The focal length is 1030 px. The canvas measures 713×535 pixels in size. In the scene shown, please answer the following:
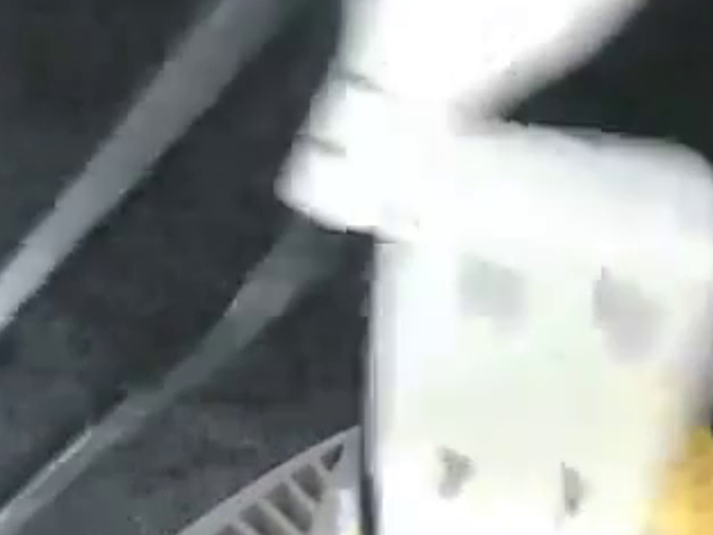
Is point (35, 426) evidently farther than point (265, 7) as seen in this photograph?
Yes

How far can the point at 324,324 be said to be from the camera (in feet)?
0.423

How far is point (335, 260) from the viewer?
125 mm

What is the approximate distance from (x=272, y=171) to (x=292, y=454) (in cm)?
3.9

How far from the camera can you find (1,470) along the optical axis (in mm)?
150

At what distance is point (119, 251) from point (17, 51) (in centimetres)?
2.6

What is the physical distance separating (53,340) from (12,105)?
1.22 inches

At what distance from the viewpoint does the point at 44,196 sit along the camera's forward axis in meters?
0.132

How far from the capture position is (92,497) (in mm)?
148

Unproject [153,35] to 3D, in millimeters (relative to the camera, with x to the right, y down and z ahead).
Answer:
(-23, -26, 120)

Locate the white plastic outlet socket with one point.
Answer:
[536, 372]

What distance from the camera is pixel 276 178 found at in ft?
0.404

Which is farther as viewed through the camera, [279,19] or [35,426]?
[35,426]

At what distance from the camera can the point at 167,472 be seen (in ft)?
0.470

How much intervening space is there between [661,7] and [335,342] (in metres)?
0.055

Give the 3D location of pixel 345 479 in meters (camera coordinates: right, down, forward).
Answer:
(-0.001, 0.024, 0.117)

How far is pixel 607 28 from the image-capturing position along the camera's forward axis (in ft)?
0.351
